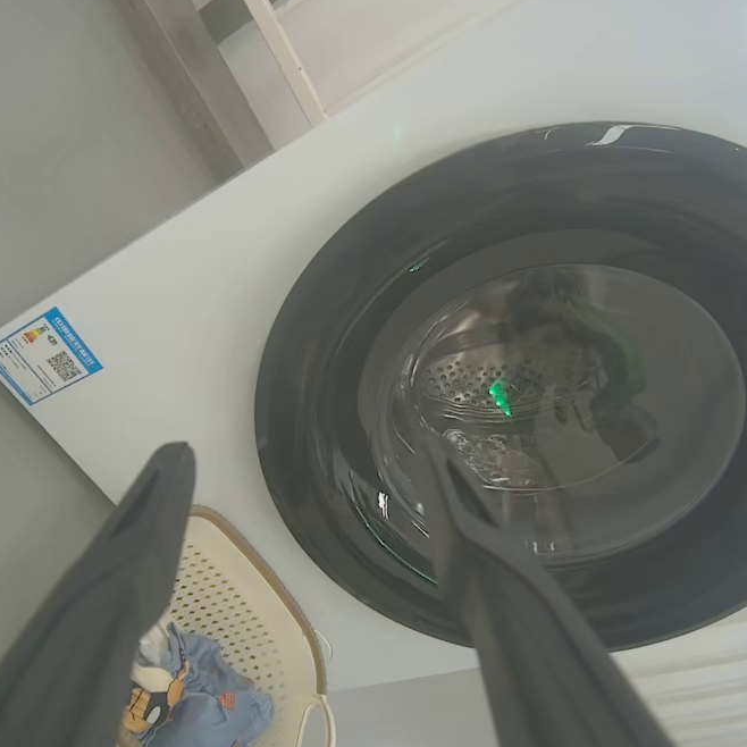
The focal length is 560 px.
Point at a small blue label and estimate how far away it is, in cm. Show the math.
Position in the image: (44, 359)
Edge pixels: (21, 327), (61, 389)
Apparent size = sqrt((61 - 21)^2 + (389 - 327)^2) = 74 px
Real size ≈ 6.6 cm
Depth = focal length * real size / apparent size = 560 * 6.6 / 74 = 49.9 cm
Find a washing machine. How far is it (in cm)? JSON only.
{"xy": [640, 260], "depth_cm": 39.4}
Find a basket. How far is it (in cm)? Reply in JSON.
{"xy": [232, 606], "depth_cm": 63.6}
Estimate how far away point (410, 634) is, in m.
0.640
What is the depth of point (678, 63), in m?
0.327
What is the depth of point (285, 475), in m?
0.498
